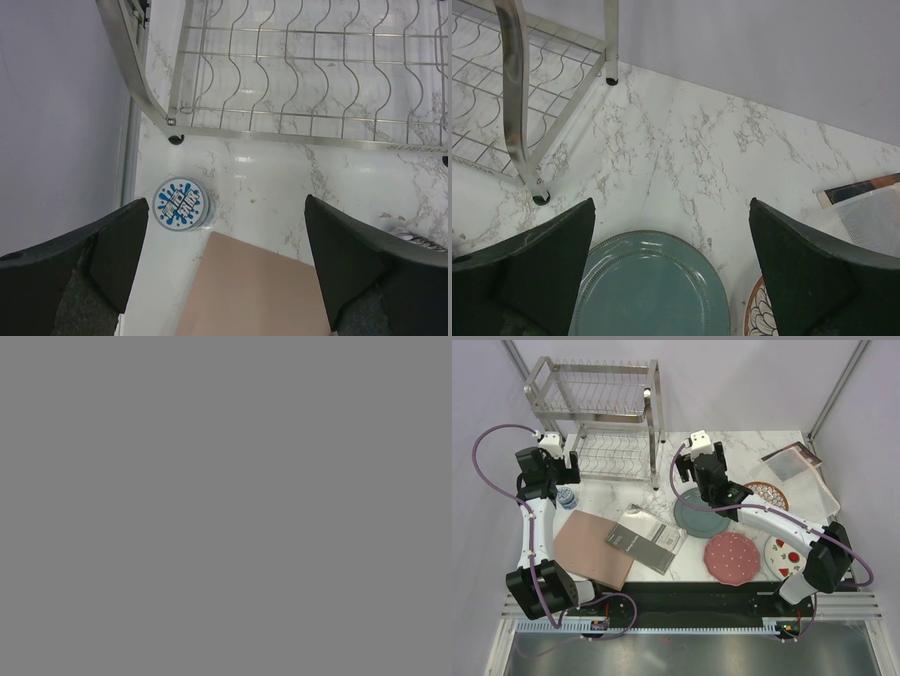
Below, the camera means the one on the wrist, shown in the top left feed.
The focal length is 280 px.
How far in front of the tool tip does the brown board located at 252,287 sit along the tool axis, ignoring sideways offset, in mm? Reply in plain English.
Projected onto the approach axis, the distance from the fingertips to the brown board located at 252,287 comes to 25 millimetres.
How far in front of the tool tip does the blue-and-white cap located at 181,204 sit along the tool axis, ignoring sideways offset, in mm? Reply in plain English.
Projected onto the approach axis, the distance from the fingertips to the blue-and-white cap located at 181,204 comes to 89 millimetres.
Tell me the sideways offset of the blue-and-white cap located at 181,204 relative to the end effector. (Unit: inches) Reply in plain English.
The left-right offset of the blue-and-white cap located at 181,204 with respect to the end effector is 2.1 inches to the left.
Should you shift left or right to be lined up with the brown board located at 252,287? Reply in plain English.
Compared with the jaws, the brown board located at 252,287 is off to the right.
